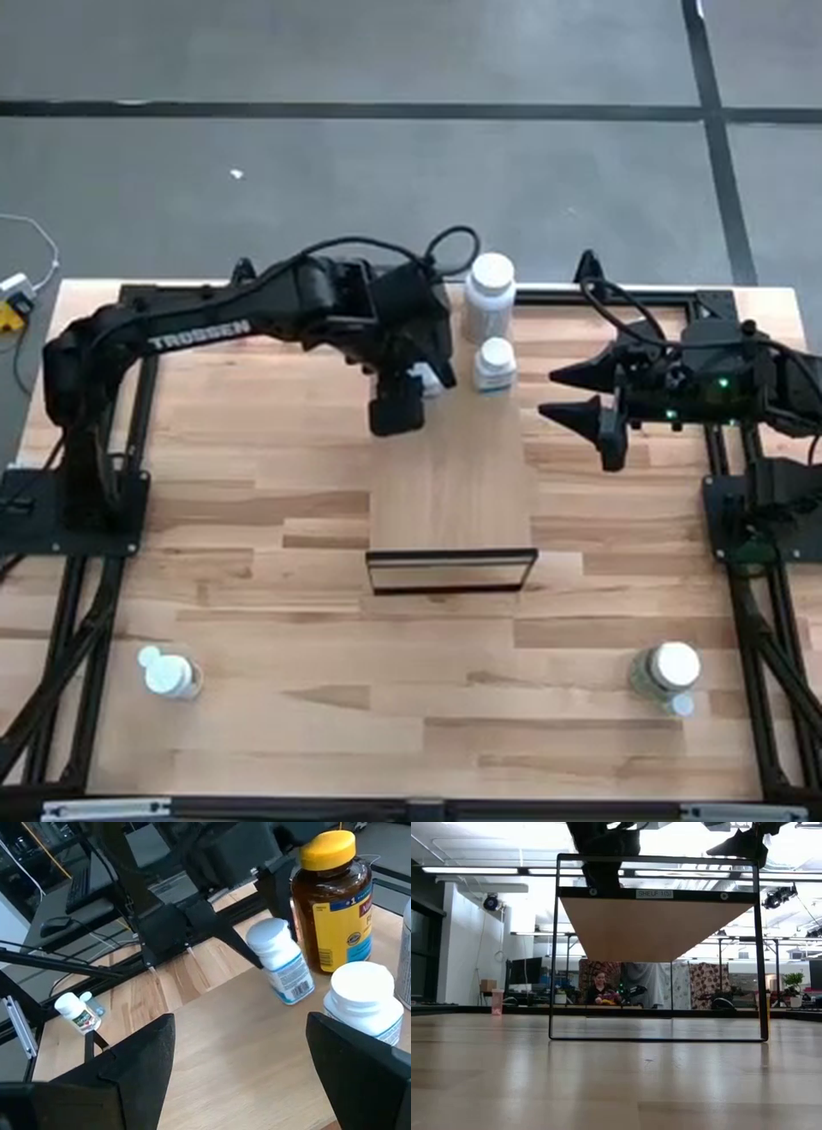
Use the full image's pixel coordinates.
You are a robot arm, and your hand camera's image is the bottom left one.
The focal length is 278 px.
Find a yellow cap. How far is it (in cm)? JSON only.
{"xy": [328, 851], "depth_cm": 22.6}
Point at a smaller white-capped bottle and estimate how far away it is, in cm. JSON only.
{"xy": [365, 997], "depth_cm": 17.9}
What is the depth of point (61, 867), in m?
3.23
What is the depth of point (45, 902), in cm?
130.0
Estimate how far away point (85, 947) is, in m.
0.96
